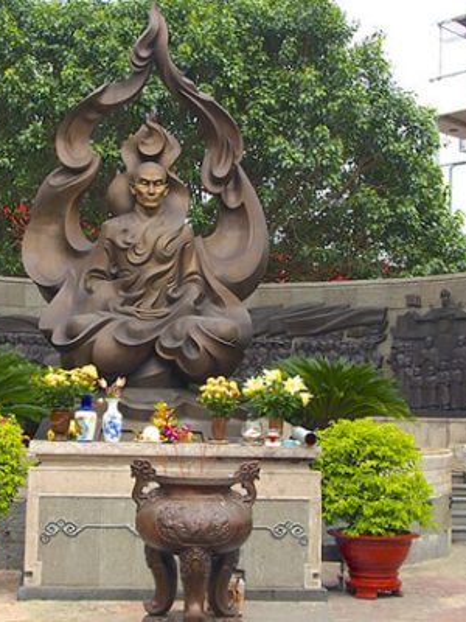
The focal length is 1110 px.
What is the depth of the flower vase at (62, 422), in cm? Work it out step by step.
Edge pixels: (61, 408), (61, 440)
Real span ≈ 27.8 cm
Span in the image = 440 − 408 = 32 px
Depth = focal length × real span ÷ span in the image = 1110 × 27.8 ÷ 32 = 964.3 cm
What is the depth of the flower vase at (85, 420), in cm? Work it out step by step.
Edge pixels: (84, 394), (86, 441)
Real span ≈ 37.6 cm
Span in the image = √((86 − 84)² + (441 − 394)²) = 47 px
Depth = focal length × real span ÷ span in the image = 1110 × 37.6 ÷ 47 = 888.0 cm
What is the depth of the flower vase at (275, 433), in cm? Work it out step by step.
Edge pixels: (275, 417), (272, 446)
Real span ≈ 24.7 cm
Span in the image = √((275 − 272)² + (446 − 417)²) = 29 px
Depth = focal length × real span ÷ span in the image = 1110 × 24.7 ÷ 29 = 945.4 cm
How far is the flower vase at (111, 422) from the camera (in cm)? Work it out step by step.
Edge pixels: (111, 398), (111, 442)
Real span ≈ 35.3 cm
Span in the image = 442 − 398 = 44 px
Depth = focal length × real span ÷ span in the image = 1110 × 35.3 ÷ 44 = 890.5 cm
